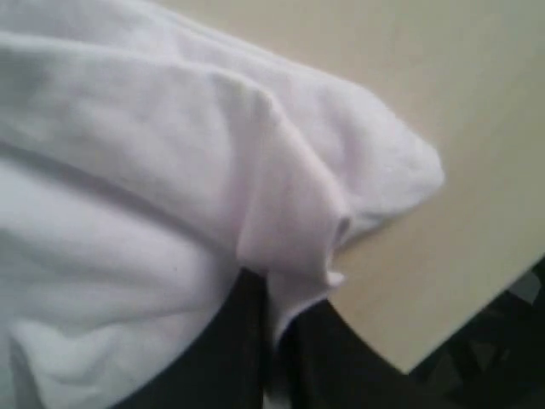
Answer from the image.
Please report the distance between the lens and the surface at 429,160. [centimeters] Roughly 10.8 cm
Depth to the surface at 48,264, please. [centimeters] Roughly 11.1 cm
Taking 6 cm as the threshold, is the surface at 37,67 beyond it from the camera? Reply YES or NO. YES
How far off is the surface at 488,55 from whoever took this picture (centimeters)? Roughly 9.7 cm
depth from camera for the surface at 314,275
[centimeters] Roughly 11.6 cm
How much distance separates the camera from the surface at 390,174 (centimeters)? Roughly 10.8 cm
